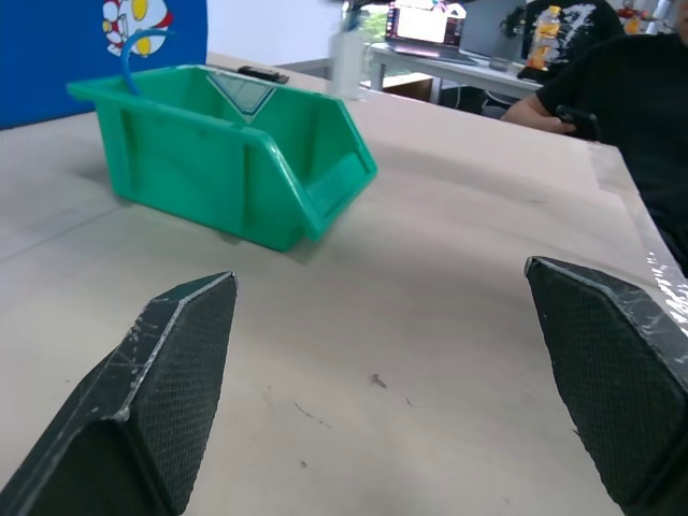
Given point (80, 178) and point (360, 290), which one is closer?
point (360, 290)

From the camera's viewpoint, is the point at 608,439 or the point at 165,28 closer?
the point at 608,439

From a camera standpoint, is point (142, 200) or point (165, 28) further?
point (165, 28)

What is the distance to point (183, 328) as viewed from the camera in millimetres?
71

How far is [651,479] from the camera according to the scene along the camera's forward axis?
0.200 ft

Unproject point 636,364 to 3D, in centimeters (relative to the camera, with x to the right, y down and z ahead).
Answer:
(4.5, 1.6, 6.4)

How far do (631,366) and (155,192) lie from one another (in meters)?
0.290

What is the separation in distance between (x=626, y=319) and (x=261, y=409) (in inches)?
5.48

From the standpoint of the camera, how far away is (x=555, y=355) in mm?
90

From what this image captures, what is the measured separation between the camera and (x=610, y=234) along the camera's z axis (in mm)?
356

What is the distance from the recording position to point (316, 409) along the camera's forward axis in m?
0.174

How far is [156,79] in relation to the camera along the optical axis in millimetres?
318

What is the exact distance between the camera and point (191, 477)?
0.073 m

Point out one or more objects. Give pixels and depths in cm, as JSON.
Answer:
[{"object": "bin", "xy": [237, 161], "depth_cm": 24.3}]

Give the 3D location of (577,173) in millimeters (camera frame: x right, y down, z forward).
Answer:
(272, -100, 491)

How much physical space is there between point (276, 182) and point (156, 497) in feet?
0.641

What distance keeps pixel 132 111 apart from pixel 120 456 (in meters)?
0.246

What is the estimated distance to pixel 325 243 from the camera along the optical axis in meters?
0.287
